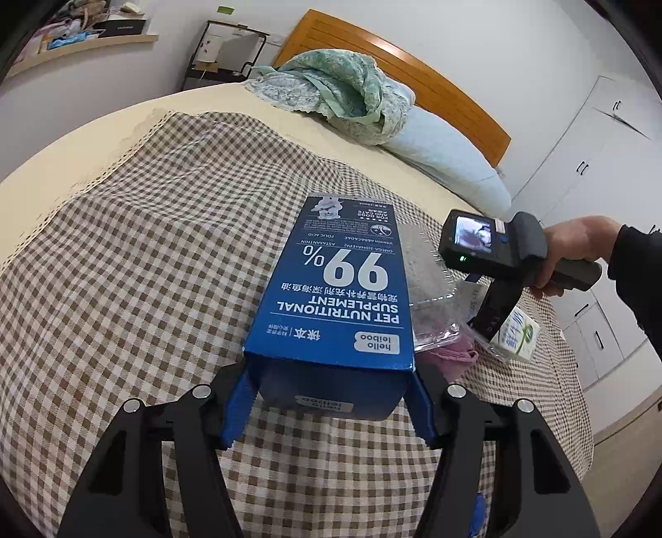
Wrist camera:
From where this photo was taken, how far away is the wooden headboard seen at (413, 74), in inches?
43.5 in
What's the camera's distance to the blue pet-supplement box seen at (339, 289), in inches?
4.0 in
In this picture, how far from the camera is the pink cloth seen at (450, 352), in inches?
7.7 in
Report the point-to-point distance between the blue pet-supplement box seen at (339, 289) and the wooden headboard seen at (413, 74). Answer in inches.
65.8 in
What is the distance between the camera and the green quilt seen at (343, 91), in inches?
25.8 in
